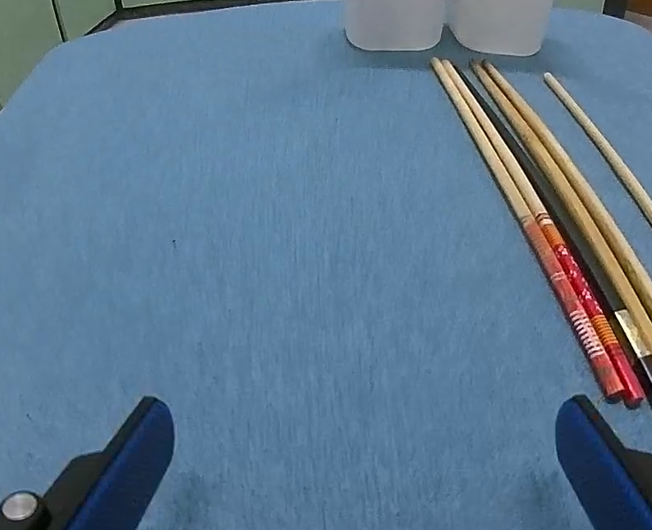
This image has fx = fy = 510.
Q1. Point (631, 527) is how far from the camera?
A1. 6.9 cm

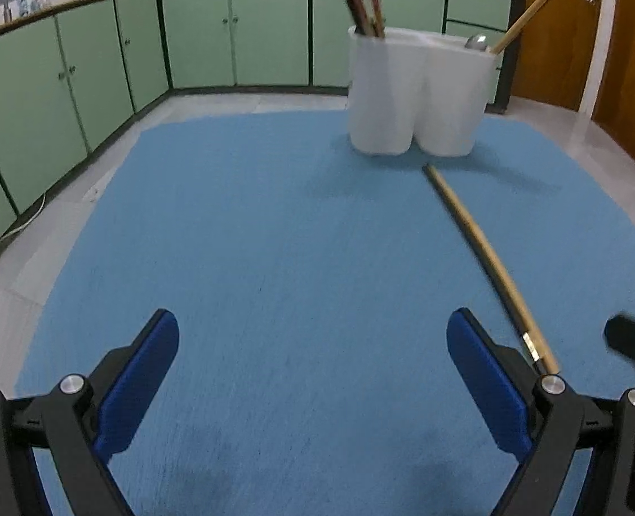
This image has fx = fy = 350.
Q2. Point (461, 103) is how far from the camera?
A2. 30.0 cm

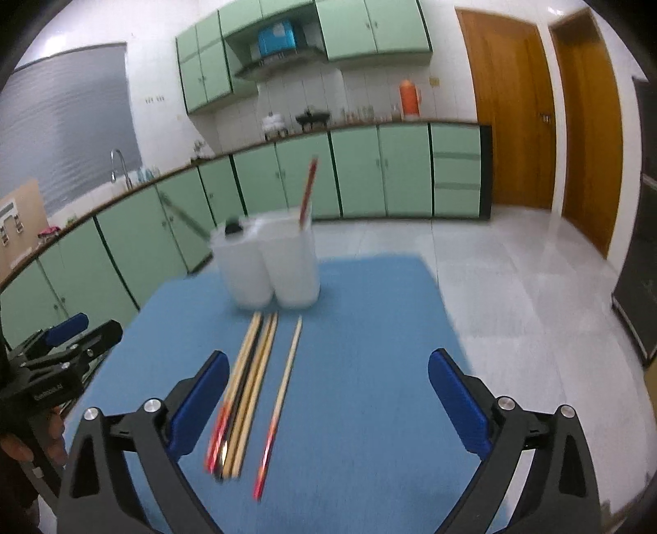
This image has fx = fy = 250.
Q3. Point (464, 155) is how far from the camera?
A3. 142.6 cm

